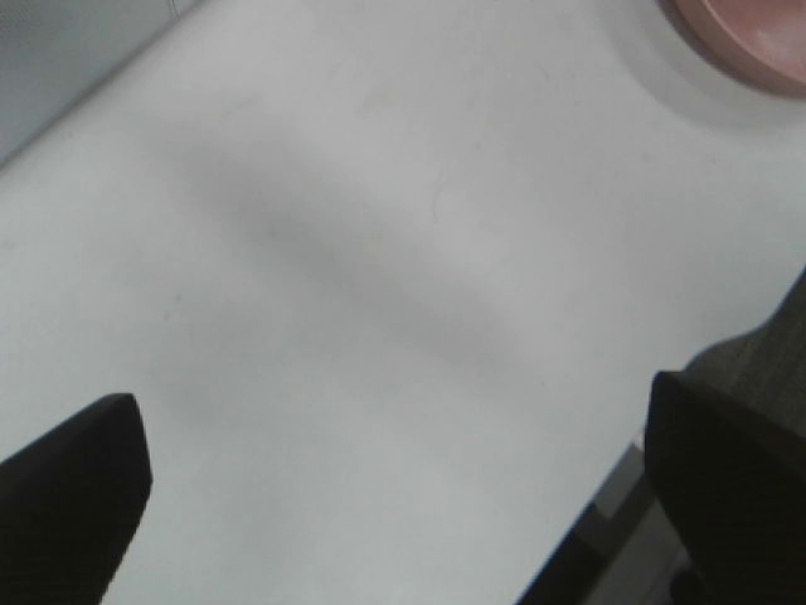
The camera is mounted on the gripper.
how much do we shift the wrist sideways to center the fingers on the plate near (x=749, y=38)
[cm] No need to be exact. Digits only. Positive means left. -22
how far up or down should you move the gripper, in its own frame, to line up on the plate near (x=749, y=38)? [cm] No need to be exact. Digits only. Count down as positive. -7
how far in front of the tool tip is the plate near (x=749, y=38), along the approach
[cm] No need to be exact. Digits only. 30
